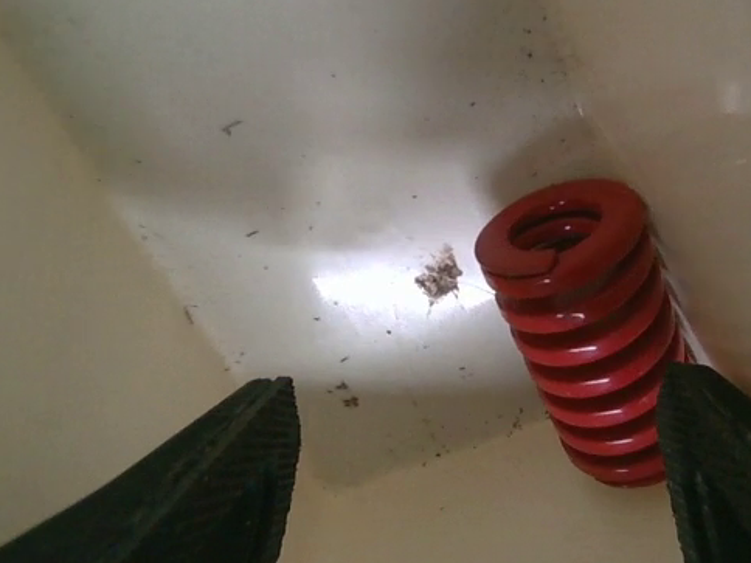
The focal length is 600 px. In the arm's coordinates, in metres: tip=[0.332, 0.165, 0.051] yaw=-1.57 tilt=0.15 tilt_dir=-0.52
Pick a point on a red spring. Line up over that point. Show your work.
Red spring: pixel (568, 261)
Where the gripper would land: (458, 297)
Gap right in the image ≈ 0.017 m
Gap up in the image ≈ 0.020 m
Image right, in the arm's axes = (cos(yaw), sin(yaw)) = (cos(-1.57), sin(-1.57)) = (0.001, -1.000)
Image up, in the arm's axes = (-sin(yaw), cos(yaw)) = (1.000, 0.001)
Move = gap right × image right + gap up × image up = 0.017 × (0.001, -1.000) + 0.020 × (1.000, 0.001) = (0.020, -0.017) m
Target = tip + move = (0.332, 0.165) + (0.020, -0.017) = (0.352, 0.148) m
Distance to move = √(0.020² + (-0.017)²) = 0.026 m
Lined up already (within 0.02 m)? 0.026 ≥ 0.02, so no
